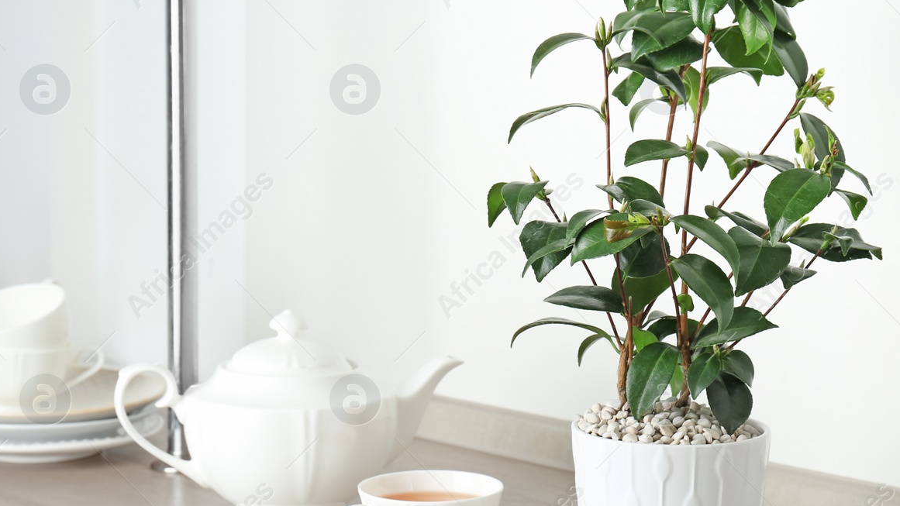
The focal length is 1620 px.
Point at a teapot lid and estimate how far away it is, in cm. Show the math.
Position in the image: (287, 354)
Edges: (236, 352), (353, 366)
Size in the image = √((353 - 236)² + (366 - 352)²) = 118 px
True size ≈ 8.8 cm
Depth = focal length × true size / size in the image = 1620 × 8.8 / 118 = 120.8 cm
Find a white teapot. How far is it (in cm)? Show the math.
Position in the image: (287, 429)
Edges: (130, 437), (418, 422)
Size in the image = √((418 - 130)² + (437 - 422)²) = 288 px
True size ≈ 20.8 cm
Depth = focal length × true size / size in the image = 1620 × 20.8 / 288 = 117.0 cm
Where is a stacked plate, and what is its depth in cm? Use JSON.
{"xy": [41, 426], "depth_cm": 135.0}
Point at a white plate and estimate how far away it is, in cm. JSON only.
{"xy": [82, 398], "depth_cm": 142.2}
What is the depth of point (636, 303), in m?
1.04
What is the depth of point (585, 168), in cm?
135.4
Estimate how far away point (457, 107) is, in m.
1.44
